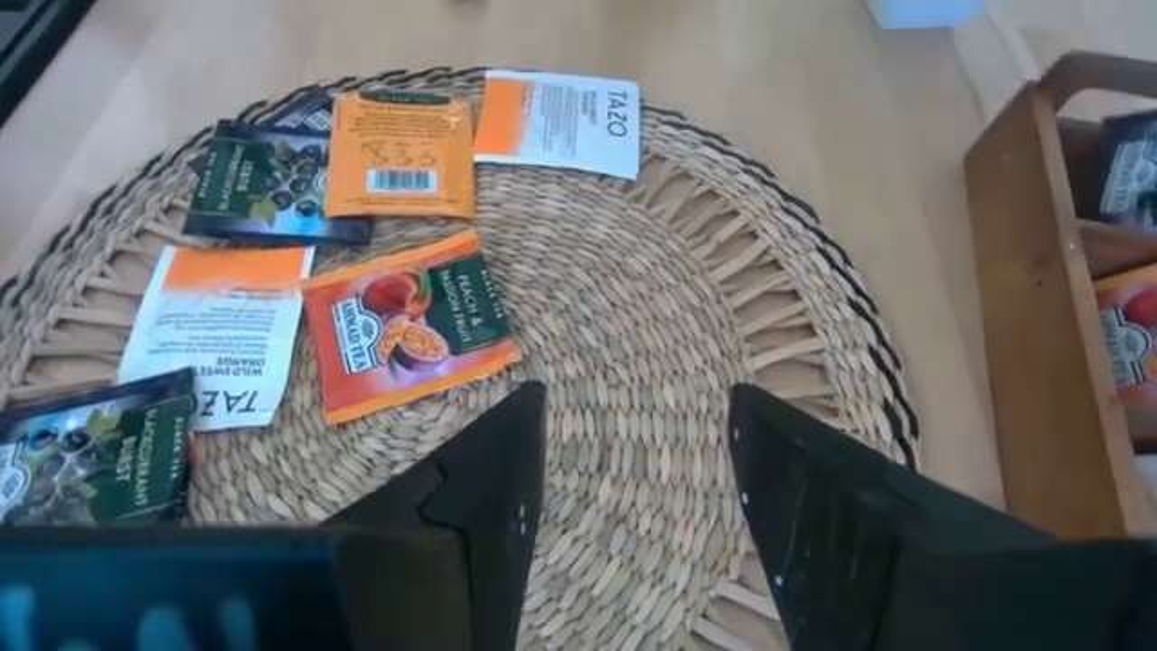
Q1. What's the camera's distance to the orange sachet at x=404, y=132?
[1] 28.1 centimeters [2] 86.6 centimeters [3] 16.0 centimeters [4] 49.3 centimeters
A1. [1] 28.1 centimeters

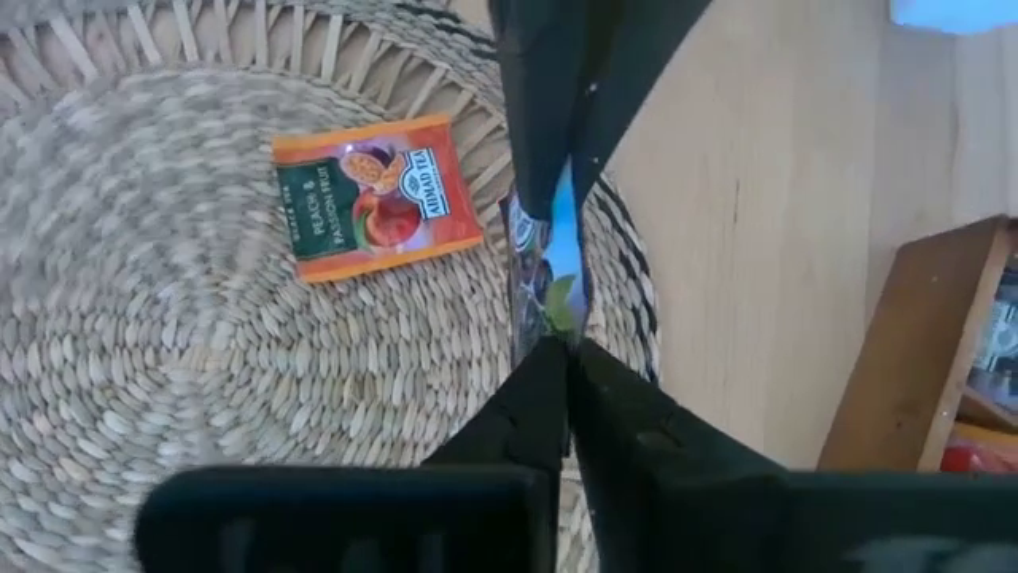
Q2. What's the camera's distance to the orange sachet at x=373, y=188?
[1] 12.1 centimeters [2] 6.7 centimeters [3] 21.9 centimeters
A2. [3] 21.9 centimeters

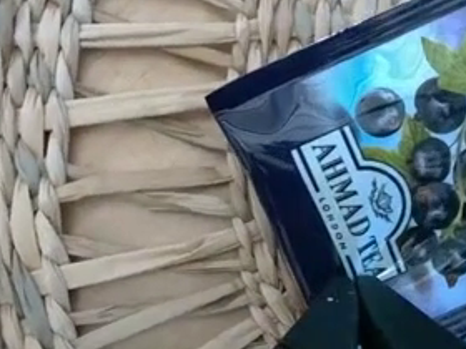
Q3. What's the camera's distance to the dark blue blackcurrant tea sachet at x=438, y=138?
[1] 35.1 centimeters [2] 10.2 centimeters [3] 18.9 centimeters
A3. [2] 10.2 centimeters

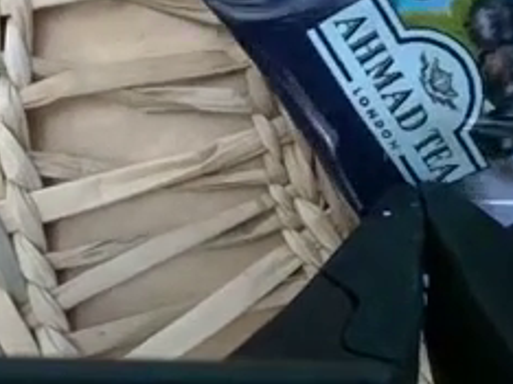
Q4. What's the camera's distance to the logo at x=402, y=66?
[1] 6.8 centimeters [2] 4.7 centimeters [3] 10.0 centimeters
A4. [3] 10.0 centimeters

